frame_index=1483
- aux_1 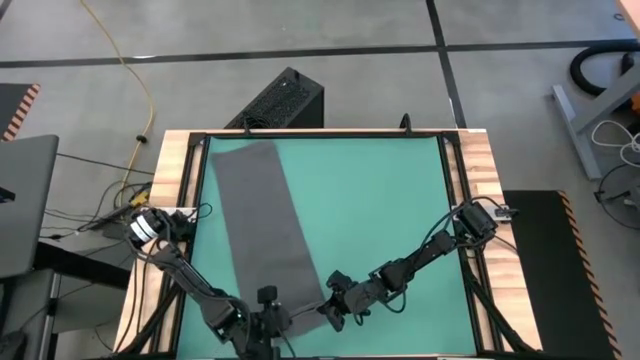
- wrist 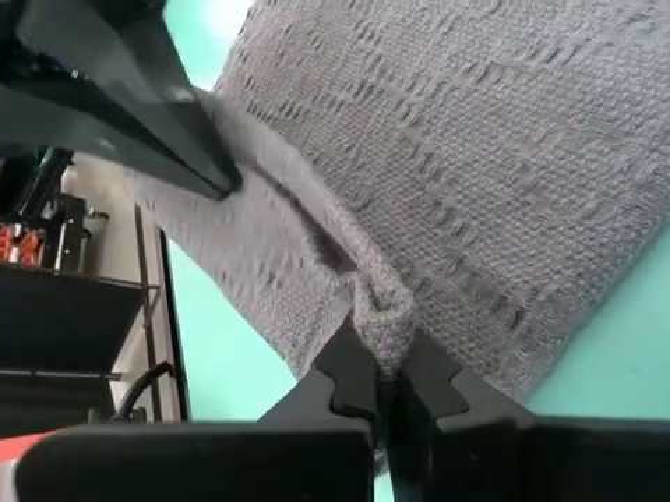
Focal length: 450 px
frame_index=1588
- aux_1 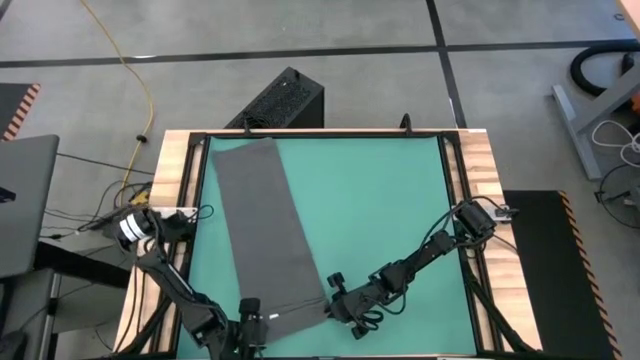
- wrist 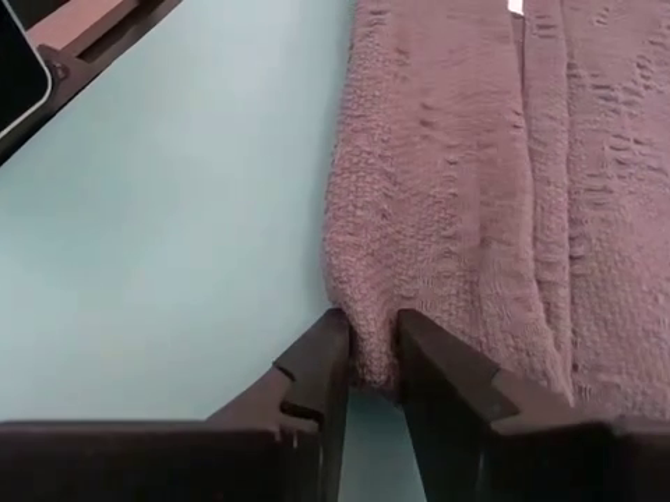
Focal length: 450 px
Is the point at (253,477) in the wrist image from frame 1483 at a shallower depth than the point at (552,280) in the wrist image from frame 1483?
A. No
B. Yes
B
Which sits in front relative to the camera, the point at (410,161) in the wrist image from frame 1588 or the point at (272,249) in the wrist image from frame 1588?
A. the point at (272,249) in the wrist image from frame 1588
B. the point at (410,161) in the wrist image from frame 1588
A
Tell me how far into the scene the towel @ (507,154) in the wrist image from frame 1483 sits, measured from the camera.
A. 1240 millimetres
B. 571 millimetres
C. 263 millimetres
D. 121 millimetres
D
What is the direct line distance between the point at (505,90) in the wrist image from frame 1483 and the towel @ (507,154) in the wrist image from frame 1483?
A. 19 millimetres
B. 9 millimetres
A
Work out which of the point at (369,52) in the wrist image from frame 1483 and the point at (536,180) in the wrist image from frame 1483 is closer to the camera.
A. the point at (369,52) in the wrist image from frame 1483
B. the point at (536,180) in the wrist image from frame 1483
B
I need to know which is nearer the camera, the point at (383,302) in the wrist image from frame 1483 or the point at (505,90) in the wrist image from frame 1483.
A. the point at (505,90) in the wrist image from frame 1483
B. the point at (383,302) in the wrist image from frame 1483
B
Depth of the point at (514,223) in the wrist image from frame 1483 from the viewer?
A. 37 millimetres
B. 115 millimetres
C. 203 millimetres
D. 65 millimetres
B
